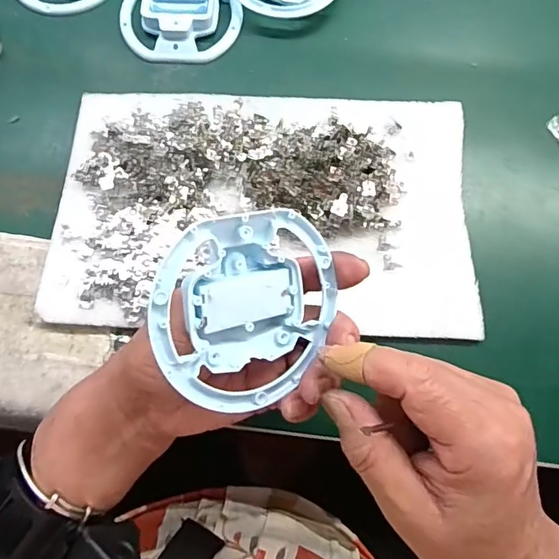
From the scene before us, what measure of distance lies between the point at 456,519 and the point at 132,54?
40.1 cm

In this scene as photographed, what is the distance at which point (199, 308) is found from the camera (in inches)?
9.78

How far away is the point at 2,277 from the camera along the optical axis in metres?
0.36

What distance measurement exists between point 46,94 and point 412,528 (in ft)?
1.32

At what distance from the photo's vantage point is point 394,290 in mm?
363

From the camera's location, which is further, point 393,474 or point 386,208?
point 386,208

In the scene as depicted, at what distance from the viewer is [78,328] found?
0.36 metres

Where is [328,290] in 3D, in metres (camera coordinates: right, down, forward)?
(0.027, 0.004, 0.281)

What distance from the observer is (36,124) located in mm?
396

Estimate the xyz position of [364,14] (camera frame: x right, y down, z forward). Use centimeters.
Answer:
(7.6, -23.7, 42.2)

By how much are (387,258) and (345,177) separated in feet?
0.22

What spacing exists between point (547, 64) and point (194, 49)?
307 millimetres

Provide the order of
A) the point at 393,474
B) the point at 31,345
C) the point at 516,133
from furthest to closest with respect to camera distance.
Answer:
the point at 516,133, the point at 31,345, the point at 393,474

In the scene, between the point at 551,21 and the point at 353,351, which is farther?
the point at 551,21

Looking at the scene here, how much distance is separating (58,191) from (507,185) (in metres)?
0.35

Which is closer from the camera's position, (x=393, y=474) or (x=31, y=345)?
(x=393, y=474)

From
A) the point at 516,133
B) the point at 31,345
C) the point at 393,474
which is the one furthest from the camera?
the point at 516,133

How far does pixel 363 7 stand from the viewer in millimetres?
423

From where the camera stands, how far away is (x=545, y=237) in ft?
1.26

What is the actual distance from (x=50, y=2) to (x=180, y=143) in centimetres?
20.5

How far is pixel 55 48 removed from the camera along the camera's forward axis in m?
0.41

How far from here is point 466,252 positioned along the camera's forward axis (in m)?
0.37

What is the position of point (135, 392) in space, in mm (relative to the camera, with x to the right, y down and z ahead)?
(-81, 61, 284)
